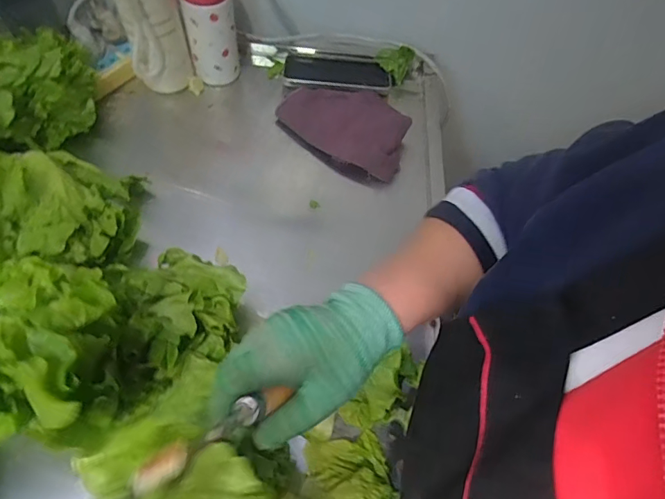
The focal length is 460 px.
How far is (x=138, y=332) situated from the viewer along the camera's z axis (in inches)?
15.05

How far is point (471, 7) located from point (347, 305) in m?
0.525

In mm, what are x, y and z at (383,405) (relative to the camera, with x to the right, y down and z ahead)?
(50, 152, 445)

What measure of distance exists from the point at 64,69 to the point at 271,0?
0.304m

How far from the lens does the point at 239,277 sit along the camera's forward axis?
1.535 feet

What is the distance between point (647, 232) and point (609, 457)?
4.13 inches

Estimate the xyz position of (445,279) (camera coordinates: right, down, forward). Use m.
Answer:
(0.082, 0.022, 0.331)

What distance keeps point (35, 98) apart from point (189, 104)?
20.5cm

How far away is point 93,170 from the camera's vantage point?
0.571m

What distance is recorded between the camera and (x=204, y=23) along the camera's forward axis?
0.605 metres

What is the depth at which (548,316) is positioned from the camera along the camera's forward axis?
9.81 inches

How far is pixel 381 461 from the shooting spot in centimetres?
43.7

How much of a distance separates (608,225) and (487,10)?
531mm

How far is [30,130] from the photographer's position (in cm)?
58.6

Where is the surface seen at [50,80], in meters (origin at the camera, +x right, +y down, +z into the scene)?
(-0.339, -0.202, 0.557)

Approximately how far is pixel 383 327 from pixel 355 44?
568 mm

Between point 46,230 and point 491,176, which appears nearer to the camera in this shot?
point 491,176

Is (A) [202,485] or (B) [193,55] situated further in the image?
(B) [193,55]

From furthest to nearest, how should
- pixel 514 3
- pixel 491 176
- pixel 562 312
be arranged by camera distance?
pixel 514 3
pixel 491 176
pixel 562 312

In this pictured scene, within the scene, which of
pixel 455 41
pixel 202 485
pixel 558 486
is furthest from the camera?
pixel 455 41

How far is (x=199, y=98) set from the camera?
0.705 meters

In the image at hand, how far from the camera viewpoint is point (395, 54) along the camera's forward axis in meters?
0.731

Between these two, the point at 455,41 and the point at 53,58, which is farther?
the point at 455,41
